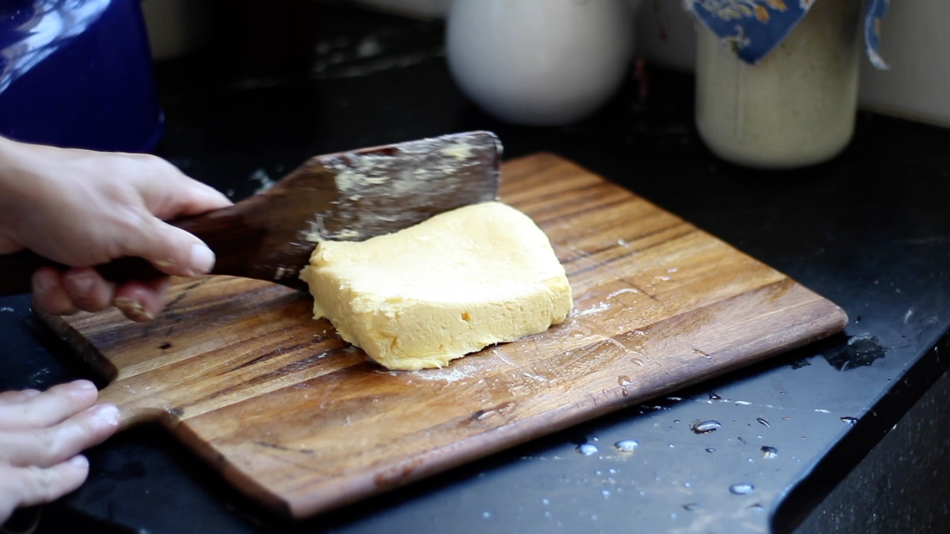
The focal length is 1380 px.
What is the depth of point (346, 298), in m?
0.640
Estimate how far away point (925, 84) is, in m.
0.867
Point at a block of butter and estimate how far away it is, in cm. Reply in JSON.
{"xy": [441, 287], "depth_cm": 65.0}
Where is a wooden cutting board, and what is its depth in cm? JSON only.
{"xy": [471, 405], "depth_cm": 60.6}
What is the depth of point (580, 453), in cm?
59.5
